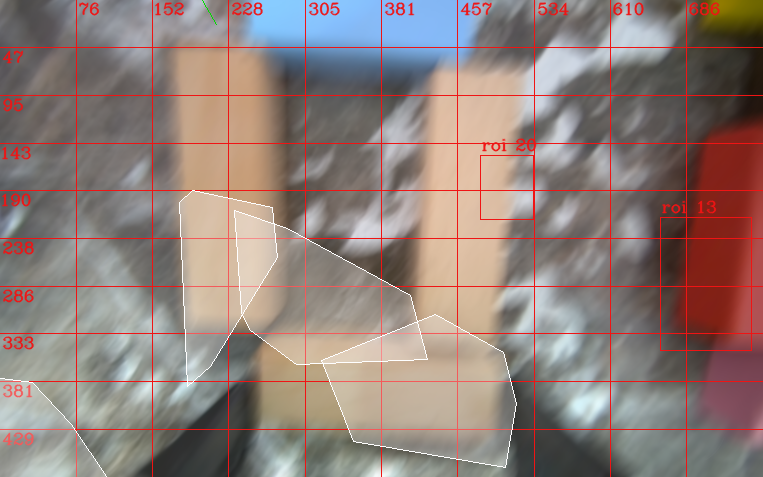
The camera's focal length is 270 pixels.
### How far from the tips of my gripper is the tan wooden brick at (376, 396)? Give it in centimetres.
Approximately 1.1 centimetres.

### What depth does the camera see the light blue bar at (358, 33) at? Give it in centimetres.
Looks like 7.2 centimetres.

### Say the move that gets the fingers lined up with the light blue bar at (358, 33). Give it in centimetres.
About 0.6 centimetres to the left and 10.2 centimetres up.

